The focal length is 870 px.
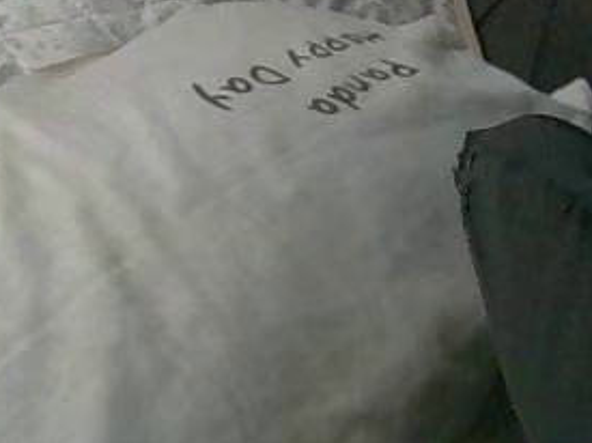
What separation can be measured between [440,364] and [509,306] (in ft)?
1.066

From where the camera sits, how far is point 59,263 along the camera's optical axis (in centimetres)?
35.9

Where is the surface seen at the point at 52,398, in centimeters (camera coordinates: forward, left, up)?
(32.0, 8.8, -6.4)

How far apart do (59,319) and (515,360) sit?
0.268m

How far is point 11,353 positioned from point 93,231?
0.223 ft

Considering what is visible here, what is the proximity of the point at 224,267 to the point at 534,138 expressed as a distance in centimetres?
28.8

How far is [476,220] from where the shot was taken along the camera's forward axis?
0.356 feet

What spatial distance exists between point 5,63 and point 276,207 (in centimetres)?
41.2

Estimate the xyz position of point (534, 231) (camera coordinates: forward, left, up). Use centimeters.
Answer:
(9.3, -2.3, -0.1)

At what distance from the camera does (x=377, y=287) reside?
40.9 centimetres

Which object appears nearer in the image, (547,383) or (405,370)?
(547,383)

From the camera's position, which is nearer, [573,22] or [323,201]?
[323,201]

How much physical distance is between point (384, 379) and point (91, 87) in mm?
220

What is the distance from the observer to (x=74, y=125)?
435 millimetres

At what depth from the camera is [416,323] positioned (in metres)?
0.416

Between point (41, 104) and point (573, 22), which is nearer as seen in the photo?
point (41, 104)

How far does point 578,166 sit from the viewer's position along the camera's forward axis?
0.291 ft

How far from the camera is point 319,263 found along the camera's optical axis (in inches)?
15.66

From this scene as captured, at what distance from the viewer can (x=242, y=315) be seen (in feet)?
1.203

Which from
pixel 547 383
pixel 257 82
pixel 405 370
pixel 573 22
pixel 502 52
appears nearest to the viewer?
pixel 547 383

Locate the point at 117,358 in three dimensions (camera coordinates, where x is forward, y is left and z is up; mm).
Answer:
(336, 68, -52)

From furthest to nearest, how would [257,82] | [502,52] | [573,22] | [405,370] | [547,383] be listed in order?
[502,52] → [573,22] → [257,82] → [405,370] → [547,383]

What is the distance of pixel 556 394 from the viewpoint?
0.091 meters
